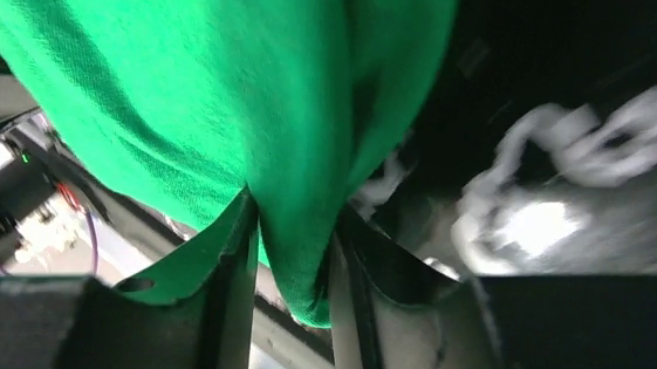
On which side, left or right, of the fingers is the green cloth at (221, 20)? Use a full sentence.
Relative to the gripper, the green cloth is on the left.

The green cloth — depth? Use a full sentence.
Along the camera's viewing axis, the green cloth is 100 millimetres out.

